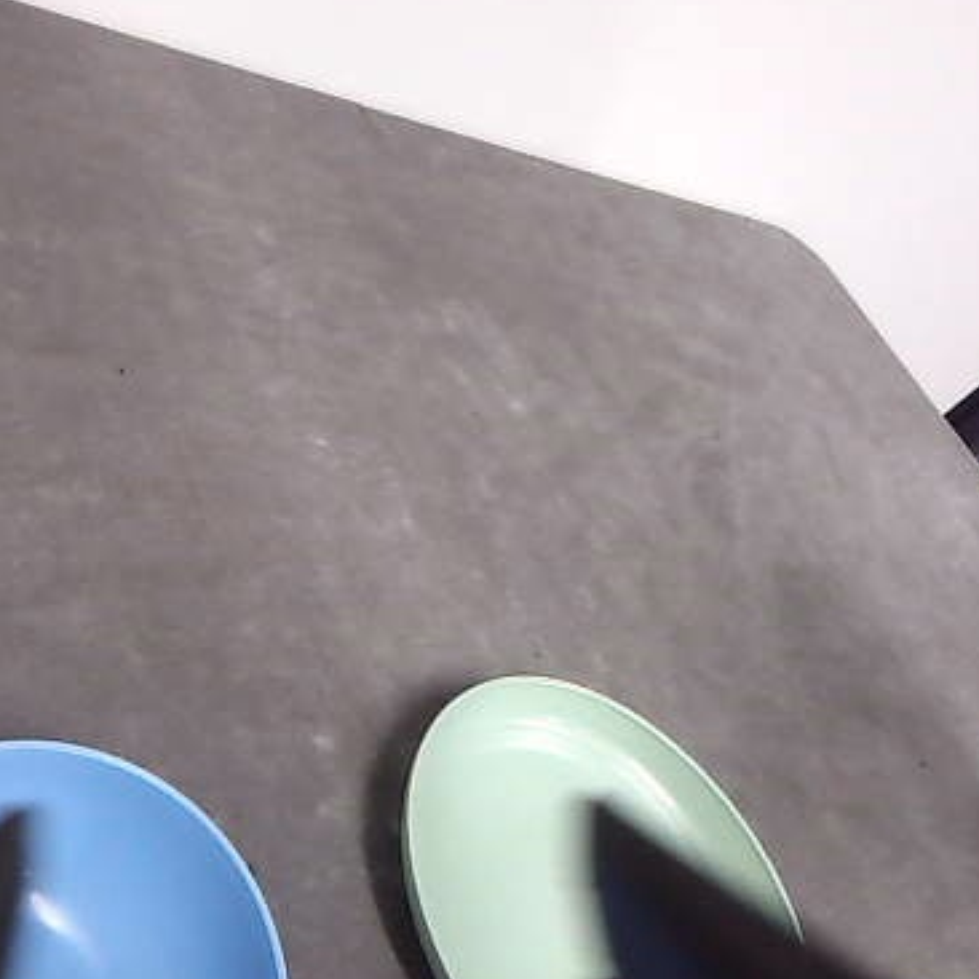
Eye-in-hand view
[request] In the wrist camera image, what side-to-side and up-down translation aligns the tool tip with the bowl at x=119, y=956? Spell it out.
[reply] Left six centimetres and down eighteen centimetres.
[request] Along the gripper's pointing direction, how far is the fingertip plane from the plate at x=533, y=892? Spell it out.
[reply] Twenty-nine centimetres.
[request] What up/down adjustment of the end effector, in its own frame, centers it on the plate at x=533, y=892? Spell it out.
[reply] Down twenty-two centimetres.
